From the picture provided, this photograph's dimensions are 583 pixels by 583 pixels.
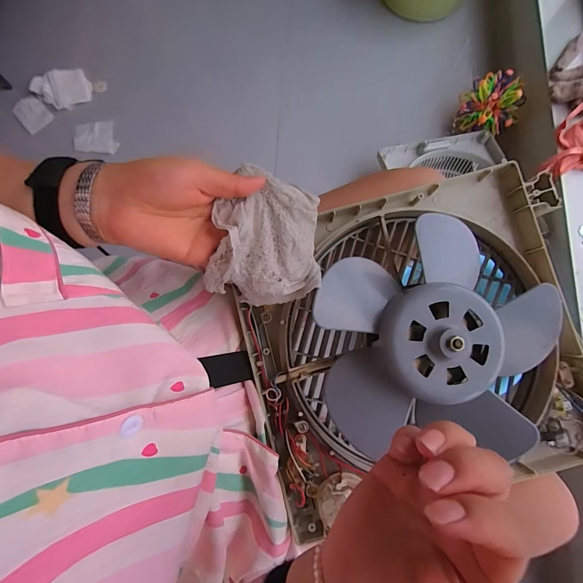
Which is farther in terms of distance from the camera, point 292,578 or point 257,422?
point 257,422

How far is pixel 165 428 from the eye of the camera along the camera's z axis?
231mm

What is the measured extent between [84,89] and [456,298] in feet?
4.32

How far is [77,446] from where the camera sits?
0.620ft

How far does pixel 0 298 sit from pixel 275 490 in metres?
0.27

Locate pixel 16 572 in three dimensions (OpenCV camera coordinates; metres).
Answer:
(-0.133, 0.137, 0.160)

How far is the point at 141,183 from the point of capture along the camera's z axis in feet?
0.79

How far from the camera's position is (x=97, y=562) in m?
0.18

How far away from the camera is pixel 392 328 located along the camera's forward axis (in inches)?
11.50

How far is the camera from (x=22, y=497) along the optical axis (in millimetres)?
169

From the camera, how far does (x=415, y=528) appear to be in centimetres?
18.7

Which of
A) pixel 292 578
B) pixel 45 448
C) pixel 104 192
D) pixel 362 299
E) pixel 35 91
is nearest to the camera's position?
pixel 45 448

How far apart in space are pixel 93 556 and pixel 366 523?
6.19 inches

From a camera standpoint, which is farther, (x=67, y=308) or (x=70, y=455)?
(x=67, y=308)

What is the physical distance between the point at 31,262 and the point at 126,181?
0.08 m

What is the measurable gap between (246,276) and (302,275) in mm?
54

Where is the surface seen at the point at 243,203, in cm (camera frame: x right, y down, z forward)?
(-4.0, -7.4, 27.7)

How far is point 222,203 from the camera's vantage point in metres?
0.28

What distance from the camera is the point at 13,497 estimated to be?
16.7 cm

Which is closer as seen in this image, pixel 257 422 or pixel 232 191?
pixel 232 191

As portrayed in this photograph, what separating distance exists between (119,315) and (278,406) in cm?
18.4

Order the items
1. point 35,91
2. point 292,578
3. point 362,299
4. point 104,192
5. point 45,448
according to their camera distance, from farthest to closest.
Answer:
1. point 35,91
2. point 362,299
3. point 104,192
4. point 292,578
5. point 45,448

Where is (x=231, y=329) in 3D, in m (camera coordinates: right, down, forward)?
(-0.065, 0.041, 0.356)
